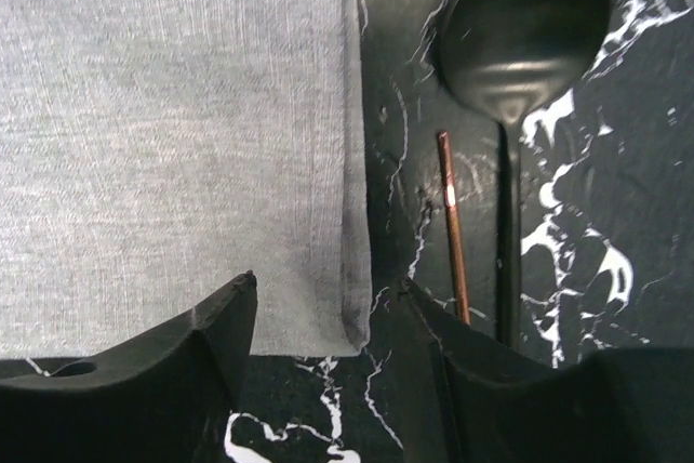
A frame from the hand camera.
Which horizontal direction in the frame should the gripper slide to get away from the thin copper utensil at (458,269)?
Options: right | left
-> left
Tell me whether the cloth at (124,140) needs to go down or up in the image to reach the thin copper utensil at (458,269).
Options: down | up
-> down
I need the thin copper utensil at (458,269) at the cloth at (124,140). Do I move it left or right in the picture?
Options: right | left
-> left
